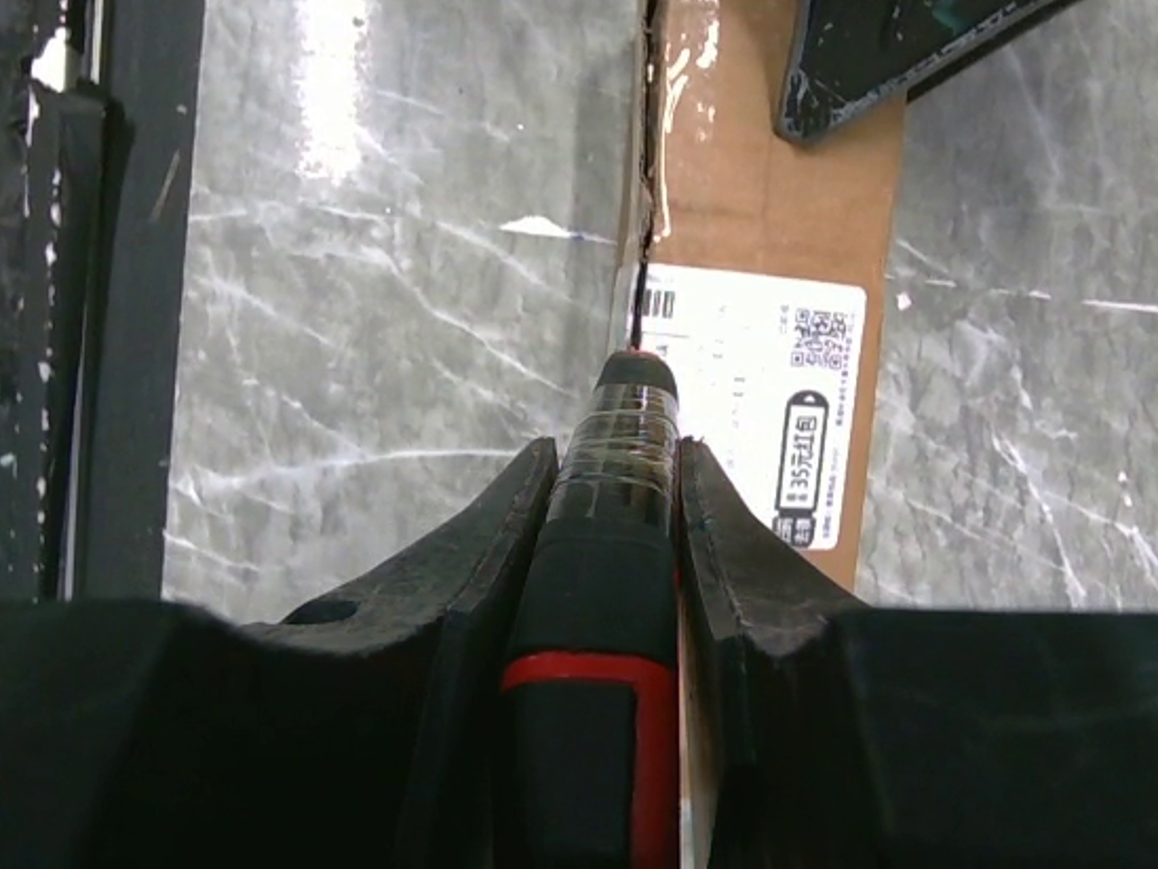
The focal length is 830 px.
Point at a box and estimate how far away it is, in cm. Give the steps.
Location: (754, 237)
Edges: (624, 262), (882, 285)
Apparent span = sqrt((882 - 624)^2 + (285 - 262)^2) = 259 px
Physical span: about 7.4 cm
Depth = focal length * physical span / apparent span = 830 * 7.4 / 259 = 23.7 cm
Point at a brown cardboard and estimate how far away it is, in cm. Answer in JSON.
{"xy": [726, 195], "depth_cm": 22.3}
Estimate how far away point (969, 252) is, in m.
0.316
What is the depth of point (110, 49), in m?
0.267
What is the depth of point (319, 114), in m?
0.277
